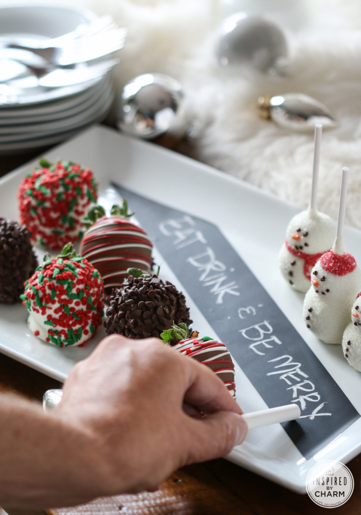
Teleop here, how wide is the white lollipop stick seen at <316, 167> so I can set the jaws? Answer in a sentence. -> The white lollipop stick seen at <316, 167> is approximately 0.3 centimeters in width.
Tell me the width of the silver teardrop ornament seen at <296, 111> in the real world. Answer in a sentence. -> The silver teardrop ornament seen at <296, 111> measures 3.2 centimeters across.
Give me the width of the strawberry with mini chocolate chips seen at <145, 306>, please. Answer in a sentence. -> The strawberry with mini chocolate chips seen at <145, 306> is roughly 4.9 centimeters across.
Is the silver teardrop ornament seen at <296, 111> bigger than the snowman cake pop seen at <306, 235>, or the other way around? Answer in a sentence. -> Going by longest dimension, the larger of the silver teardrop ornament seen at <296, 111> and the snowman cake pop seen at <306, 235> is the snowman cake pop.
